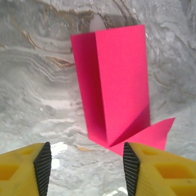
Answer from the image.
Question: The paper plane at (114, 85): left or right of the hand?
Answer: right

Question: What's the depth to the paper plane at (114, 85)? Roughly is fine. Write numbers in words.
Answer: sixteen centimetres

